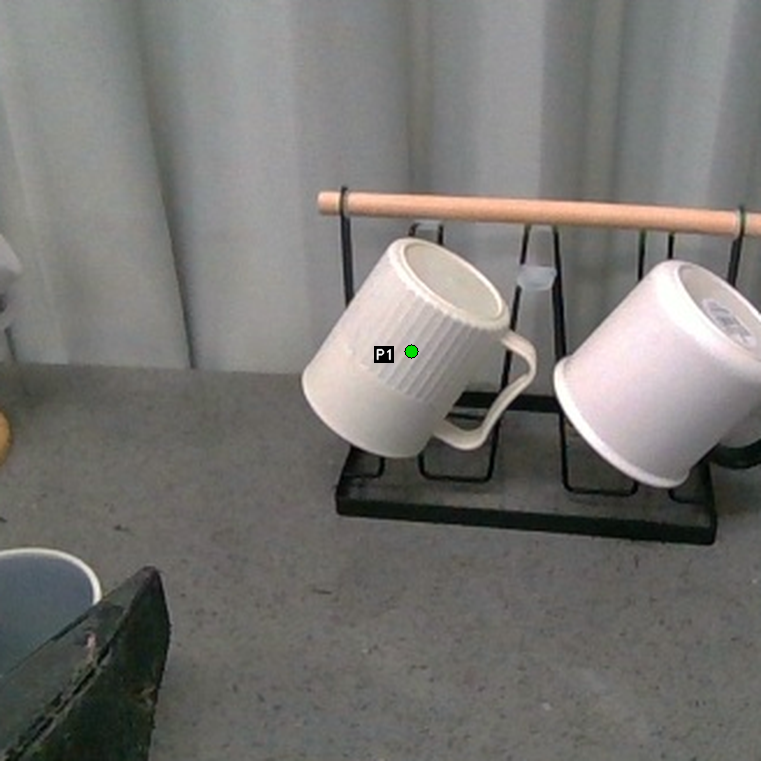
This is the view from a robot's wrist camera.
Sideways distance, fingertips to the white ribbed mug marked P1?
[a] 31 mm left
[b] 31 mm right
[a]
